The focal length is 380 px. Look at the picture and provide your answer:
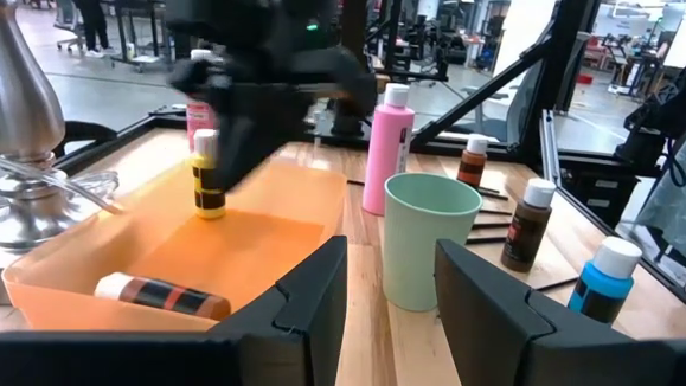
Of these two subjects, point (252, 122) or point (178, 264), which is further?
point (178, 264)

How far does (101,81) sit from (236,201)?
3.995 m

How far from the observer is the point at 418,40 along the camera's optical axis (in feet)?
8.475

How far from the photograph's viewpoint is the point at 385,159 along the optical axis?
0.508 metres

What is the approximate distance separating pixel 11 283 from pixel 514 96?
0.944 meters

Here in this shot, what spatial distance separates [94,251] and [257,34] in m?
0.233

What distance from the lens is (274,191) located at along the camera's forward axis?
1.645 ft

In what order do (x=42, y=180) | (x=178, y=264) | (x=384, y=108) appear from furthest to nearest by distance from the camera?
(x=384, y=108)
(x=178, y=264)
(x=42, y=180)

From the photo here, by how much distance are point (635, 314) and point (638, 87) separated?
185.81 inches

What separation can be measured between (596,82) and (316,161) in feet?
15.304

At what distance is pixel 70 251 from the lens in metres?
0.309

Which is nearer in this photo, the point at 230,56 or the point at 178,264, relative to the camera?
the point at 230,56

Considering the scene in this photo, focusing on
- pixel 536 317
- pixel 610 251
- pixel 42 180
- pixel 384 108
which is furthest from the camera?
pixel 384 108

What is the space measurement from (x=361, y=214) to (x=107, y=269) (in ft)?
1.047

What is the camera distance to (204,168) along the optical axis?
45.7cm

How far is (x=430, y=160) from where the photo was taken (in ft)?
2.890

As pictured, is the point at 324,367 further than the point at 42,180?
No

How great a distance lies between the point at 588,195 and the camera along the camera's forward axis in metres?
0.886

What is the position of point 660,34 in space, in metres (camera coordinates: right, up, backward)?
(3.189, 1.589, -3.699)

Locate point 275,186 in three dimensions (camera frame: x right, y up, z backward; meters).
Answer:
(-0.086, 0.008, -0.499)

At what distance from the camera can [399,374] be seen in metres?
0.308

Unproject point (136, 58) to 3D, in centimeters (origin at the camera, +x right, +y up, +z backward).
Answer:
(-227.2, 148.4, -430.3)

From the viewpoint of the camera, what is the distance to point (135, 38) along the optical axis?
4323 mm
